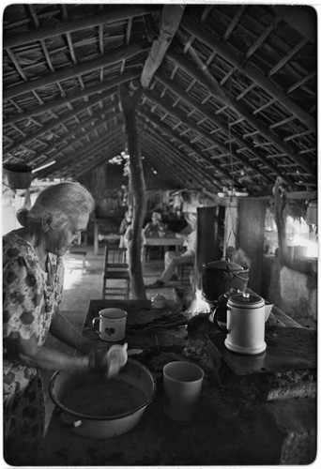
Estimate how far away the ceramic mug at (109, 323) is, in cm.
215.0
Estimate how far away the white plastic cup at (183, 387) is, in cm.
145.0
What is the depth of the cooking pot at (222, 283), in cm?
230.5
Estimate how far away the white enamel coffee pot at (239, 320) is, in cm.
163.6
